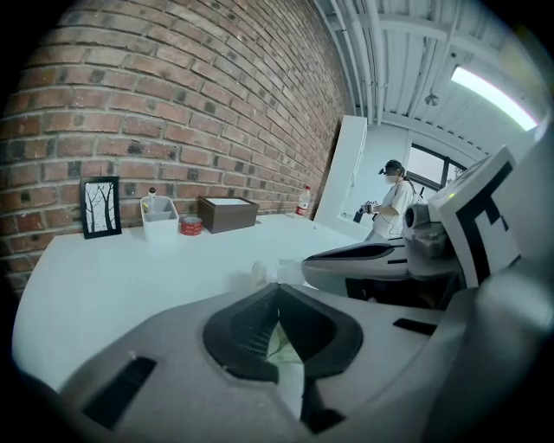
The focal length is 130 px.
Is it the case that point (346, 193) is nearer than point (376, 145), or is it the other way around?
point (346, 193)

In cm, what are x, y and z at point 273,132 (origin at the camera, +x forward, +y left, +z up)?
(58.6, 1.9, 44.0)

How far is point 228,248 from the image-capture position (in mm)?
346

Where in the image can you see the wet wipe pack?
(288, 358)

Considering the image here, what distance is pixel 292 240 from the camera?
513 mm

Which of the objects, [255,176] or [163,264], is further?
[255,176]

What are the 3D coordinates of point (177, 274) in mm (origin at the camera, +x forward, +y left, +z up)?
(207, 192, -106)

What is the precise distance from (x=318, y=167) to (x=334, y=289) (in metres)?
1.295

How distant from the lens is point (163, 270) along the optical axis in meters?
0.200

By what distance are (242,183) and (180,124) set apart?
1.114 ft

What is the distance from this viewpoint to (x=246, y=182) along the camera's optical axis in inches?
23.05

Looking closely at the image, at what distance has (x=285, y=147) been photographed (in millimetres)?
705

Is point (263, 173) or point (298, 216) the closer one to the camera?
point (263, 173)

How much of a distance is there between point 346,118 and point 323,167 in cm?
61.5

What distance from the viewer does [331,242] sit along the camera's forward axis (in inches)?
23.95

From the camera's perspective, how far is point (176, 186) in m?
0.352

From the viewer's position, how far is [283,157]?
0.729m

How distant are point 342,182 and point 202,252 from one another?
4.483 ft
